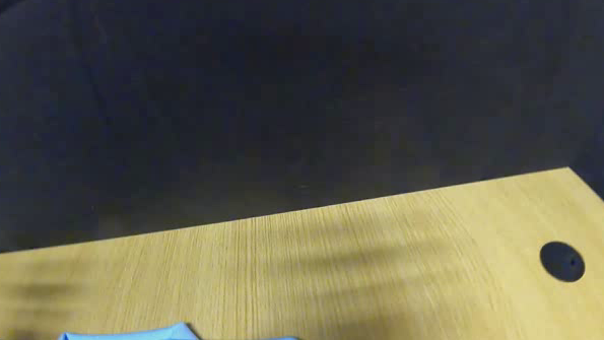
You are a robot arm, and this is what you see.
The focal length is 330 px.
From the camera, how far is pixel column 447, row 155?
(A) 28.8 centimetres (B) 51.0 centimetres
A
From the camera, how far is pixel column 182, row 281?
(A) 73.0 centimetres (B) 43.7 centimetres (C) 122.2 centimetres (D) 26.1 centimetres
D
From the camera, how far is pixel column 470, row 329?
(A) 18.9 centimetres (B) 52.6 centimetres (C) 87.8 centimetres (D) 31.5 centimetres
A
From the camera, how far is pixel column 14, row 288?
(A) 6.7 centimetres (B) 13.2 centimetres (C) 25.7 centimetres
C
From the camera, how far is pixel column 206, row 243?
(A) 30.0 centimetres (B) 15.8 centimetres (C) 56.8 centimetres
A
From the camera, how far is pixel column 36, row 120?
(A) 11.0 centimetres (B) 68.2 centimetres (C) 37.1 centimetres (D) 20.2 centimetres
D
